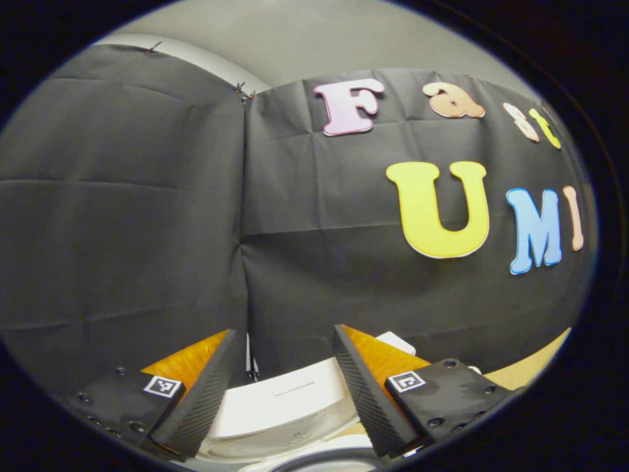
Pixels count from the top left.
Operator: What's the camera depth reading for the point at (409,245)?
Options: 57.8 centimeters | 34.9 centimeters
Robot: 57.8 centimeters
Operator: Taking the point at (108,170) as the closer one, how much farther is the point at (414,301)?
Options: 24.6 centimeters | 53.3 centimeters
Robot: 24.6 centimeters
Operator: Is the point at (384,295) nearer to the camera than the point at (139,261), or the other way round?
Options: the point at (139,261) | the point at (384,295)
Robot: the point at (139,261)
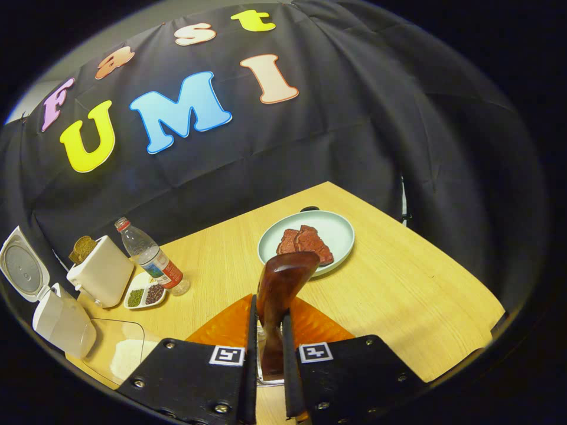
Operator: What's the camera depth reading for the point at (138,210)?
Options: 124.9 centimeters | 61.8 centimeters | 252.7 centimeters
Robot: 61.8 centimeters
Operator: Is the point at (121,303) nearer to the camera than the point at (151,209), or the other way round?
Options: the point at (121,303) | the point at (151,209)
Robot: the point at (121,303)
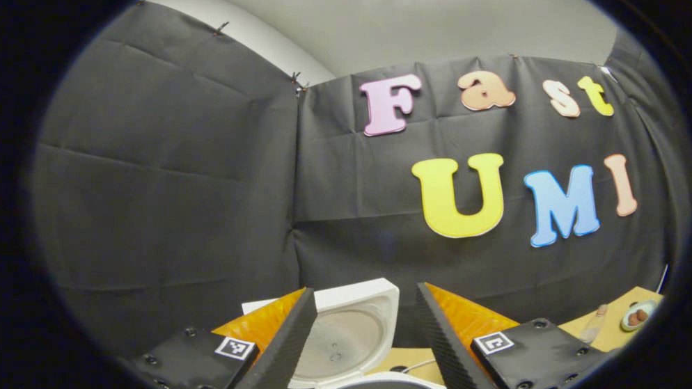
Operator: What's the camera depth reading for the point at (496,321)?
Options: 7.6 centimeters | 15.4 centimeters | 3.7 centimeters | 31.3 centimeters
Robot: 7.6 centimeters
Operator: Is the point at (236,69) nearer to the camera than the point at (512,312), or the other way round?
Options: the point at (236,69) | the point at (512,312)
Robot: the point at (512,312)
